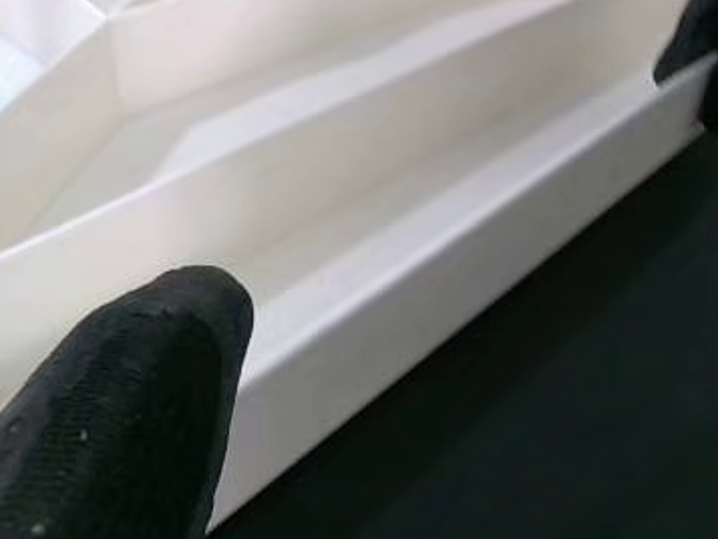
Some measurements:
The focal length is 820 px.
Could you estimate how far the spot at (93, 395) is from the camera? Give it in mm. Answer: 73 mm
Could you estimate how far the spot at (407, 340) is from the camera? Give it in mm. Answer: 182 mm
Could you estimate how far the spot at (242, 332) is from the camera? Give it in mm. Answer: 93 mm
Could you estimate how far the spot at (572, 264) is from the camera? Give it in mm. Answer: 239 mm
